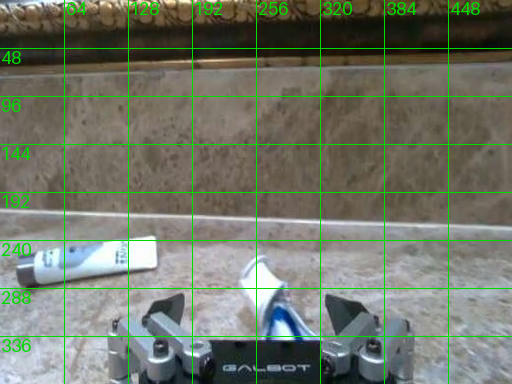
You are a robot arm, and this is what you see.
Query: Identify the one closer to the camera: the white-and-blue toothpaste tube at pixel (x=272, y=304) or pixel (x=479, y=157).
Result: The white-and-blue toothpaste tube at pixel (x=272, y=304)
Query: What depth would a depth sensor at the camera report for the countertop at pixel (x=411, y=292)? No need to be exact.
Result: 0.26 m
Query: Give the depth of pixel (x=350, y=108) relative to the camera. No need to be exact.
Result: 0.32 m
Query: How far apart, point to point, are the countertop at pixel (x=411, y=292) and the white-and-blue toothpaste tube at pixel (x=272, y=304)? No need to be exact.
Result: 0.12 m
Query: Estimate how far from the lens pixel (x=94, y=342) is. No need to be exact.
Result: 0.22 m
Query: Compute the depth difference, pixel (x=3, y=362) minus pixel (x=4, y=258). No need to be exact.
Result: -0.10 m
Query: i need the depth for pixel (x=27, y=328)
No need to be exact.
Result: 0.23 m
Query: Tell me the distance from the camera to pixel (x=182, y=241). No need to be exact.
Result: 0.32 m
